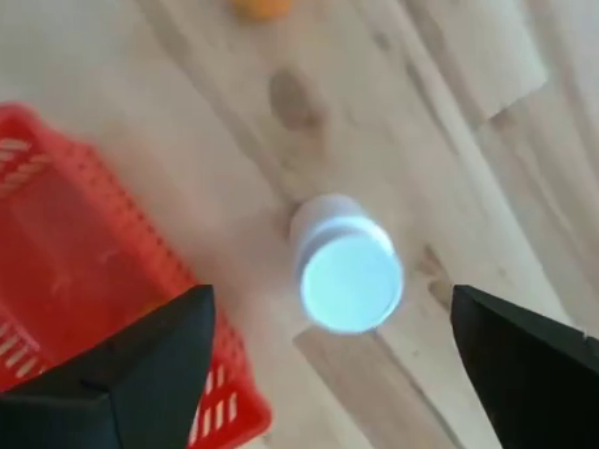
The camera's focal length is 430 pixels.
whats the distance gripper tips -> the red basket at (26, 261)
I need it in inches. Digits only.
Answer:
6.9
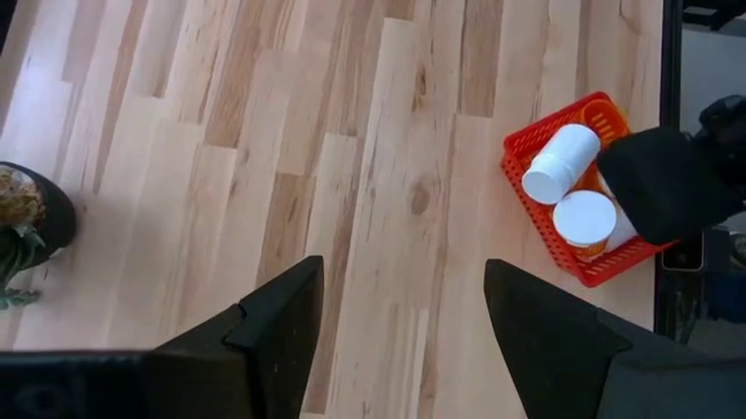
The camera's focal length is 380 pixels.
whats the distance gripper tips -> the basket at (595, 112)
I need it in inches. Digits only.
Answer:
12.9
